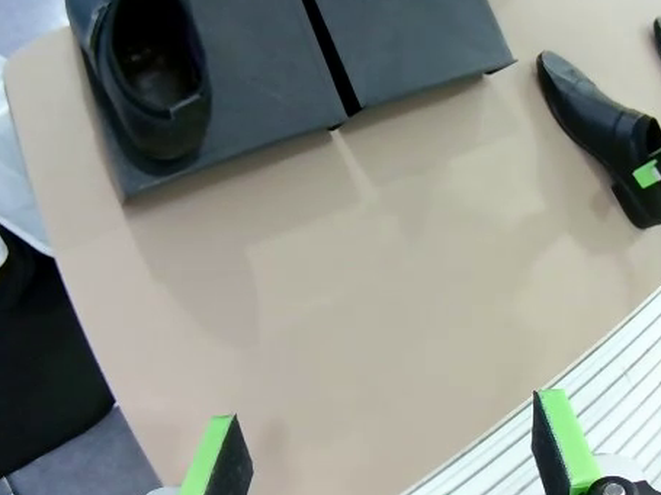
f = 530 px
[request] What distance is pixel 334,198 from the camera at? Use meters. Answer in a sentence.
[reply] From where the picture was taken, pixel 334,198 is about 0.525 m away.
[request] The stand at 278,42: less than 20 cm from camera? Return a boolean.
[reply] False
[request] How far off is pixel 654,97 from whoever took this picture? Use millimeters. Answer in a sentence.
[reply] Pixel 654,97 lies at roughly 702 mm from the camera.
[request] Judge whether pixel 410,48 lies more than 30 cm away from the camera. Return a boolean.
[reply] True
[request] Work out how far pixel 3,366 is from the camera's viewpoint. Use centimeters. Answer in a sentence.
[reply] Pixel 3,366 is at a depth of 81.8 cm.
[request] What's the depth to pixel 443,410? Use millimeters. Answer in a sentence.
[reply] Pixel 443,410 appears at a camera distance of 486 mm.
